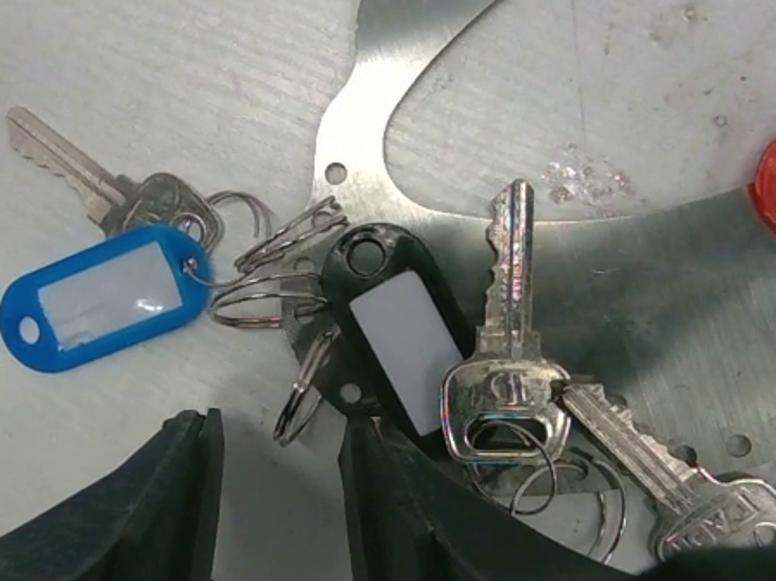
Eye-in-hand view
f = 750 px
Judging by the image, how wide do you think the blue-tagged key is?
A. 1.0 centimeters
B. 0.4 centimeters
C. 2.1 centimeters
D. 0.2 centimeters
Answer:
C
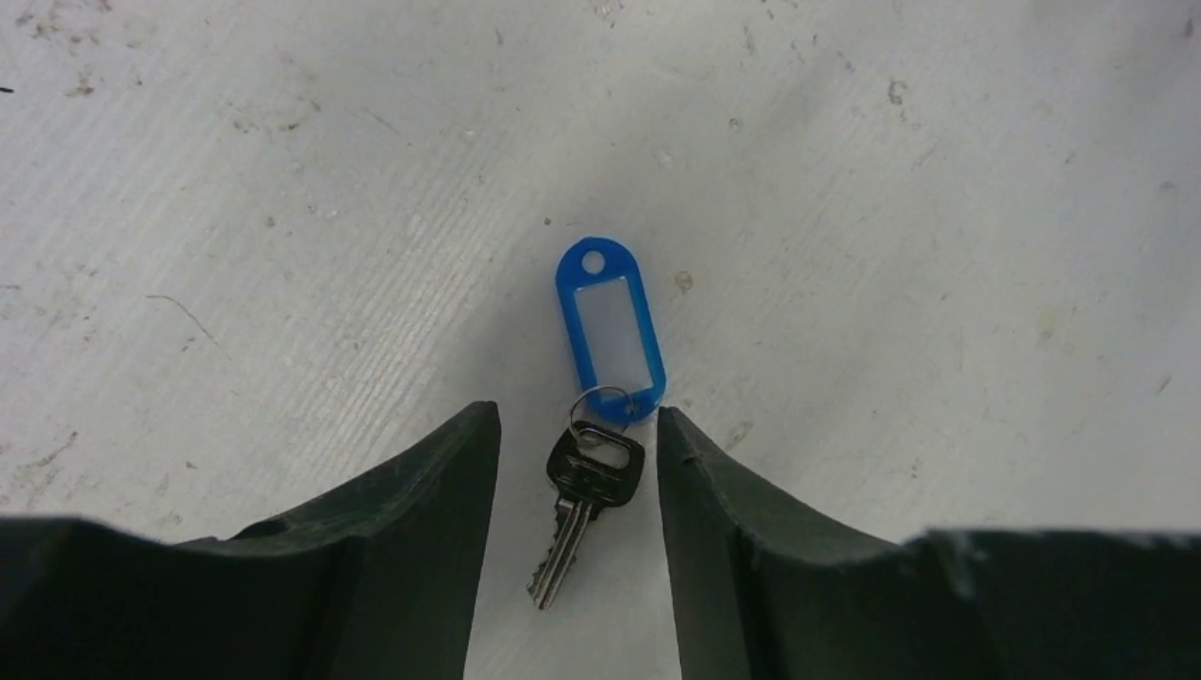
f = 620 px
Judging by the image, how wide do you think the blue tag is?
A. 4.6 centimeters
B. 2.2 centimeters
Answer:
B
